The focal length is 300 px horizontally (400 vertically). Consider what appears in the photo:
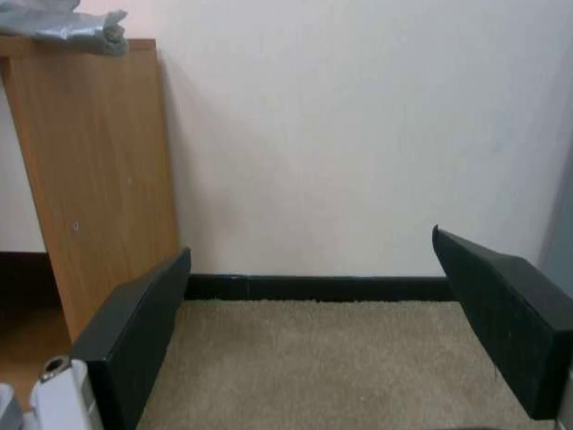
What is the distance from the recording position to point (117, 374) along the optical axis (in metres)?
0.073

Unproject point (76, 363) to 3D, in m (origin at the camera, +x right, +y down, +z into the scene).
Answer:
(-0.049, 0.026, 0.070)

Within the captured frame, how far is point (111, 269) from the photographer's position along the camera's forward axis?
0.432m

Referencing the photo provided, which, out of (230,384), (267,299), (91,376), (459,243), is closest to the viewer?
(91,376)

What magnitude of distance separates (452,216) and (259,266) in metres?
0.457

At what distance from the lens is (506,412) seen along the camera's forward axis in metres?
0.536

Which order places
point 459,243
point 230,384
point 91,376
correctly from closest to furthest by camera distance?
1. point 91,376
2. point 459,243
3. point 230,384

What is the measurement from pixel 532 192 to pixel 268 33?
630 mm

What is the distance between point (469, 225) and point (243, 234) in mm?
524

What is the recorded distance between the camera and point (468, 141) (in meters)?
0.627

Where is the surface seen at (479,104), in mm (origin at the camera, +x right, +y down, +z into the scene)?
(393, -169, 603)

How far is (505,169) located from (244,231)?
586 millimetres

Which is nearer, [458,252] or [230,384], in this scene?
[458,252]

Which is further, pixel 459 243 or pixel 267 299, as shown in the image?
pixel 267 299

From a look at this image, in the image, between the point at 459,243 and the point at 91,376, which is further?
the point at 459,243

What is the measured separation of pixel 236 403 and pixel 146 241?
0.899 feet

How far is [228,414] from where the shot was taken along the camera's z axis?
528mm

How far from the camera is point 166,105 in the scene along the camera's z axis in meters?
0.614

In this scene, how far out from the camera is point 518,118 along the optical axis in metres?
0.610

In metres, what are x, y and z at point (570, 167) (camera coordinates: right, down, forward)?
(0.601, -0.075, 0.624)

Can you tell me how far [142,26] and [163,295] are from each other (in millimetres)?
604

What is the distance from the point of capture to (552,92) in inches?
23.30

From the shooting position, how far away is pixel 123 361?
7.6 centimetres
